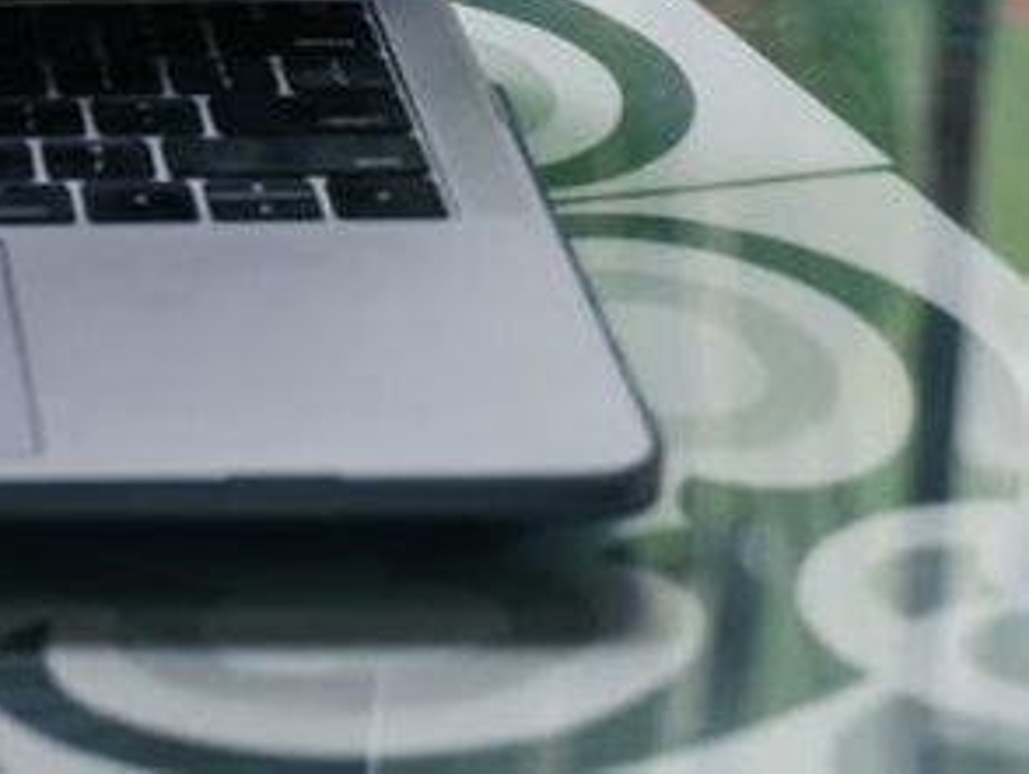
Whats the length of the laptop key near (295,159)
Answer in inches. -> 1.7 inches
